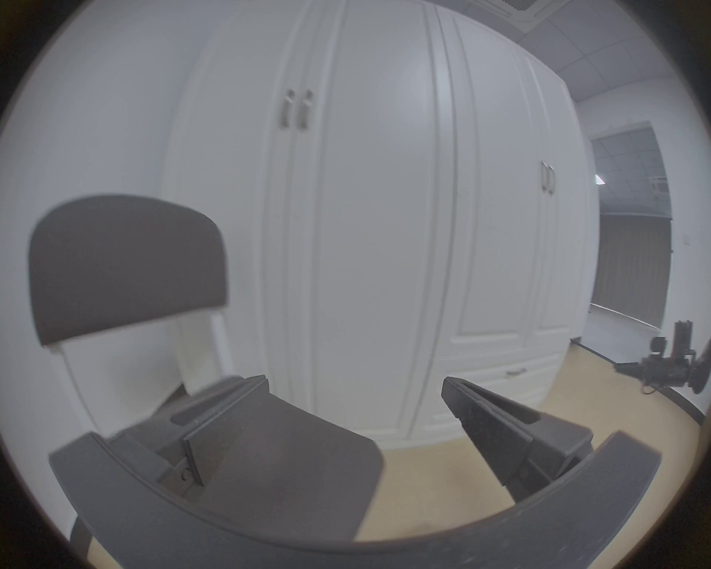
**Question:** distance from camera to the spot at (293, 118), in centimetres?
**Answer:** Depth: 35.0 centimetres.

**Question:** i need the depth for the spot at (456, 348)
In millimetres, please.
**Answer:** The camera is 504 millimetres from the spot at (456, 348).

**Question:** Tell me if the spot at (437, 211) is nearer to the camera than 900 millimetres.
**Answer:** yes

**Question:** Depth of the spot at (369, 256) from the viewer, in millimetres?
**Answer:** Roughly 433 millimetres from the viewpoint.

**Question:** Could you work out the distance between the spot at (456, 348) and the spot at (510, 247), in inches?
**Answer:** Around 13.3 inches.

